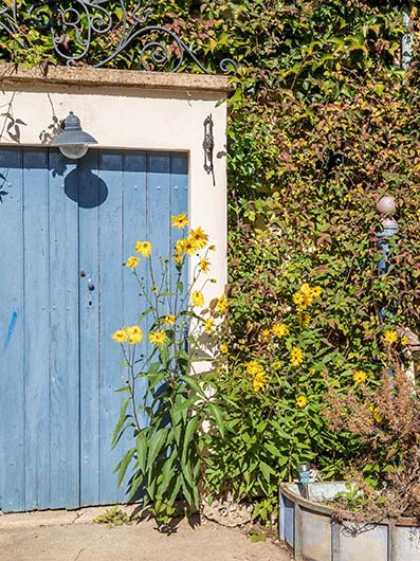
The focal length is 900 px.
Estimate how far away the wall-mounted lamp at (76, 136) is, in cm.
531.6
